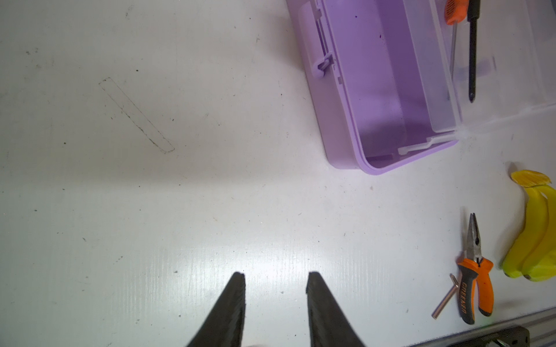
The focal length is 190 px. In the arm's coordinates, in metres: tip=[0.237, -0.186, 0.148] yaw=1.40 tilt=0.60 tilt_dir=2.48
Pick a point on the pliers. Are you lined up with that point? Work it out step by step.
Pliers: pixel (475, 266)
Spot straight below the gripper: (238, 227)
Error right in the picture ≈ 0.368 m
Error up in the picture ≈ -0.078 m
Picture right, in the arm's axes = (cos(yaw), sin(yaw)) = (cos(1.40), sin(1.40)) = (0.170, 0.985)
Picture up, in the arm's axes = (-sin(yaw), cos(yaw)) = (-0.985, 0.170)
Move = error right * picture right + error up * picture up = 0.368 * (0.170, 0.985) + (-0.078) * (-0.985, 0.170) = (0.139, 0.349) m
Goal = tip + move = (0.237, -0.186) + (0.139, 0.349) = (0.376, 0.163) m
Length of the move = sqrt(0.139^2 + 0.349^2) = 0.376 m
Lined up (within 0.02 m)? 0.376 >= 0.02, so no
